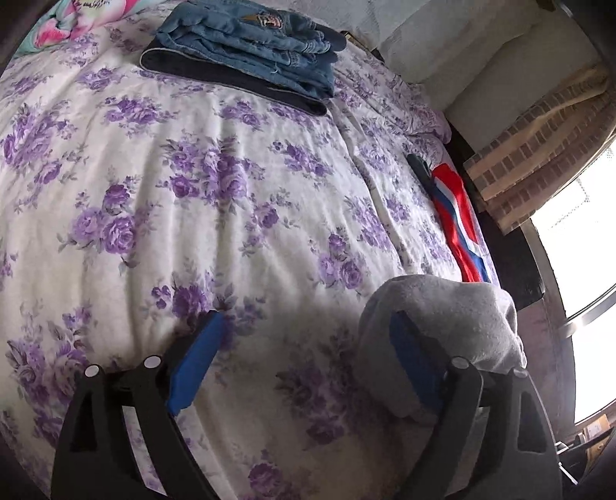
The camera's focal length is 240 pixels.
The depth of the bed at x=192, y=192 is 131 mm.
The depth of the spot at pixel x=297, y=213 is 172 mm.
The depth of the spot at pixel x=416, y=182 is 419 mm.
The depth of the spot at pixel x=184, y=391 is 65 mm.
